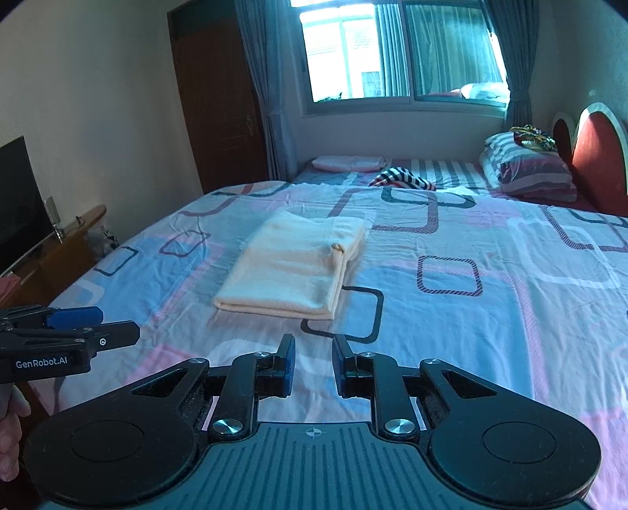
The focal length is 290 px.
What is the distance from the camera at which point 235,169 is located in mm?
2557

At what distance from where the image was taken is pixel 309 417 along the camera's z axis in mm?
272

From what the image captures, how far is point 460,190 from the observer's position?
1.362 metres

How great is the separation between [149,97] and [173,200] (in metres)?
1.066

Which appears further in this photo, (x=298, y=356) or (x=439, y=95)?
(x=439, y=95)

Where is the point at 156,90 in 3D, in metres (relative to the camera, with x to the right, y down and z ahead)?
(-1.470, -1.703, 2.059)

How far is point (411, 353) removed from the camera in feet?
1.074

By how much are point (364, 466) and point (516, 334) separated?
0.375 meters

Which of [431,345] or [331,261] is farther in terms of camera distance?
[331,261]

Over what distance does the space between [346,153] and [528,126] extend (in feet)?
4.741

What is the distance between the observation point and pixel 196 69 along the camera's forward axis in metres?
2.066

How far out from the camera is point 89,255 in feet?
5.062

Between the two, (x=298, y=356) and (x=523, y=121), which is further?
(x=523, y=121)

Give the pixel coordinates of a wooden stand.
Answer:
[53,259]

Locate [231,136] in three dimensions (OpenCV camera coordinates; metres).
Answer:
(-0.744, -1.224, 2.374)

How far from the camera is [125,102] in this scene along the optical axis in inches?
71.87

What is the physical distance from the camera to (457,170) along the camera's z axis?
1.750 meters

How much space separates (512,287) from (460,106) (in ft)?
6.553
